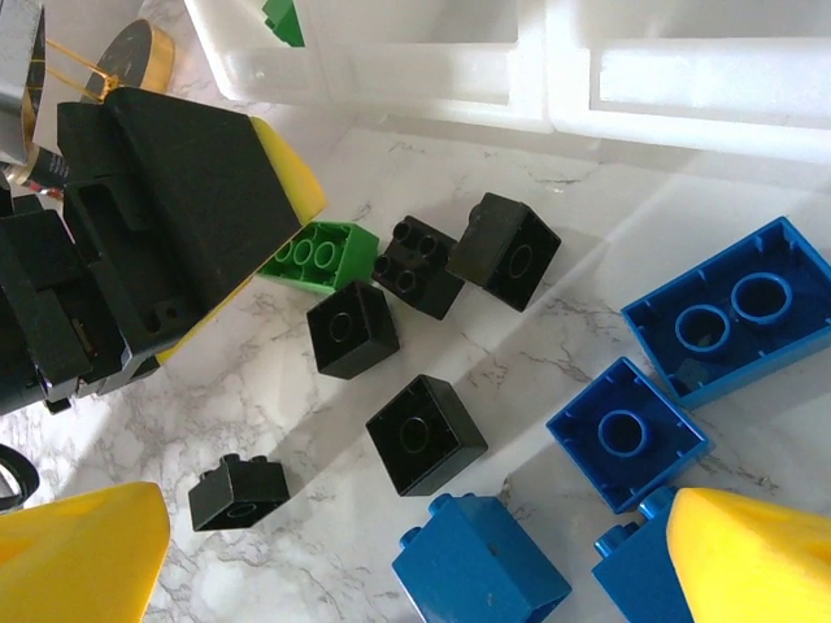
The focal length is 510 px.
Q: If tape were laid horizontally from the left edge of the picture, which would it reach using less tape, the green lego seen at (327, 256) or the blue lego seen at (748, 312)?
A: The green lego
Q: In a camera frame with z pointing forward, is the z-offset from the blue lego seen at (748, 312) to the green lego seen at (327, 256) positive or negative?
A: Positive
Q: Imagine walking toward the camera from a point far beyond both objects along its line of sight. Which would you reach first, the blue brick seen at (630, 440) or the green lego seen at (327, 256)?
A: The green lego
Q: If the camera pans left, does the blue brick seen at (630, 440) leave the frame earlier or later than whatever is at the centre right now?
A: Earlier
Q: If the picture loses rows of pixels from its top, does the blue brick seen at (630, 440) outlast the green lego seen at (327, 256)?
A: Yes
